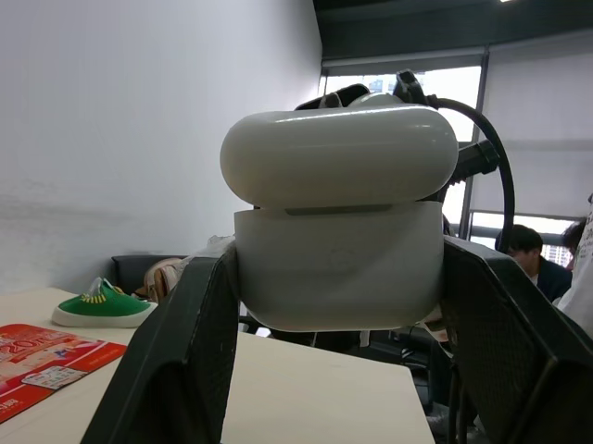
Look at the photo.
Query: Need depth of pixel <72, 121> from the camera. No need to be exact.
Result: 89 centimetres
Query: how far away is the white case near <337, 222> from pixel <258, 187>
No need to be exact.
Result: 2 centimetres
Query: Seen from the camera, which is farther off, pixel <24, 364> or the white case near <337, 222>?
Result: pixel <24, 364>
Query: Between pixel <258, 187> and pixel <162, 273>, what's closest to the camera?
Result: pixel <258, 187>
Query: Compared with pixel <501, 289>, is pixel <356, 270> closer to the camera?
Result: no
